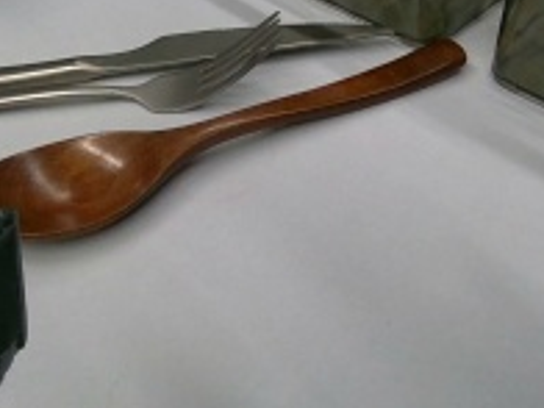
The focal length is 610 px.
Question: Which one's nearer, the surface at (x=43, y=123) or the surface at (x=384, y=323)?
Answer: The surface at (x=384, y=323)

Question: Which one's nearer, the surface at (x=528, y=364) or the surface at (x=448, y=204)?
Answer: The surface at (x=528, y=364)

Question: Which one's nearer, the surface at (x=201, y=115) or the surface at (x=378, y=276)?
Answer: The surface at (x=378, y=276)

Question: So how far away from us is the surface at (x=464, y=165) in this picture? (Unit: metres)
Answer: Approximately 0.196 metres

